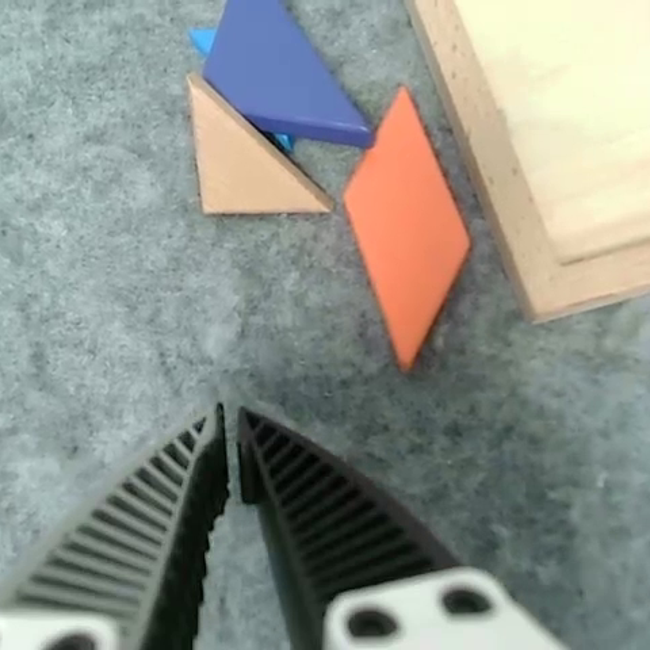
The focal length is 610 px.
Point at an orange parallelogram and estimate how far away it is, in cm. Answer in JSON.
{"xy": [405, 244], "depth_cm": 14.1}
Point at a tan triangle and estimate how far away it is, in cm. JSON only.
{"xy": [243, 168], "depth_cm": 14.7}
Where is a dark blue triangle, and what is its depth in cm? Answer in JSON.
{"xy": [278, 69], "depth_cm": 15.6}
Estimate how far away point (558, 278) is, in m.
0.134
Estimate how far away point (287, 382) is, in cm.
14.3
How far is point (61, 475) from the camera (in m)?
0.144
